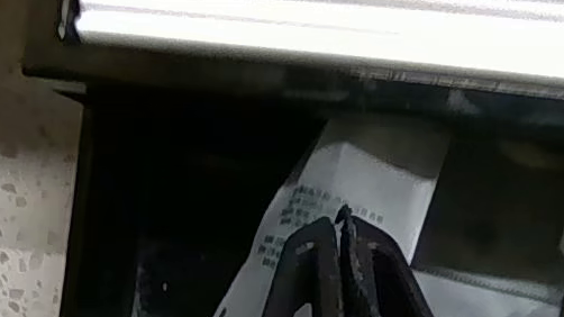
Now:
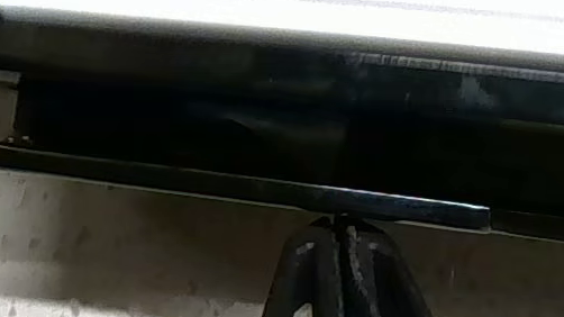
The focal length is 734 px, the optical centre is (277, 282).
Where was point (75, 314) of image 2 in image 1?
hidden
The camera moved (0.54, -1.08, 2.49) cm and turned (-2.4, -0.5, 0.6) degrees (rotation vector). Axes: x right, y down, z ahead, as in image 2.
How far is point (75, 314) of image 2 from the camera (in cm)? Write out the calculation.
Match in image 1: hidden, so can't triangulate
Estimated depth ≈ 18.3 cm
